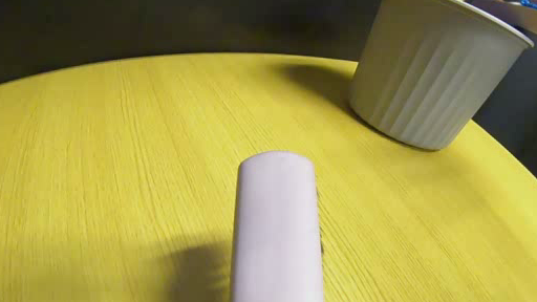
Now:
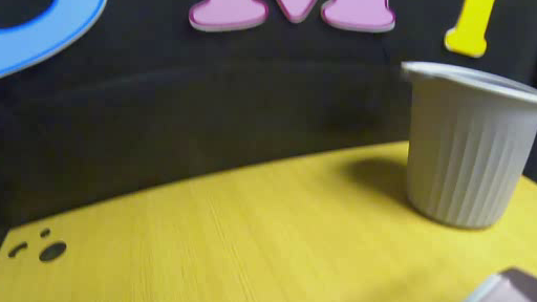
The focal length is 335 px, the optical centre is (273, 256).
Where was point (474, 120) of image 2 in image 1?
[446, 40]
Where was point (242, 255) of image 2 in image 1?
[147, 139]
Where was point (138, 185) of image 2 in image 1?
[48, 66]
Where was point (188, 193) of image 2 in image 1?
[100, 77]
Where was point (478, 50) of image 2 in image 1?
out of view
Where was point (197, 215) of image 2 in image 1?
[104, 98]
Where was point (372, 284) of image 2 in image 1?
hidden
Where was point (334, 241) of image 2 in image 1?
[258, 135]
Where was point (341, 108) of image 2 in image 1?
[294, 11]
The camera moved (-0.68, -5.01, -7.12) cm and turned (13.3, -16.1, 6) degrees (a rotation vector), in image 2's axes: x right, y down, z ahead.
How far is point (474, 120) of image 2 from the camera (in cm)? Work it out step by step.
Match in image 1: (446, 40)
Lens distortion: too large to triangulate
Depth by eye ≈ 33.1 cm
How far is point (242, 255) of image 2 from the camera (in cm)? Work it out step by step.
Match in image 1: (147, 139)
Lens distortion: too large to triangulate
Depth by eye ≈ 44.4 cm
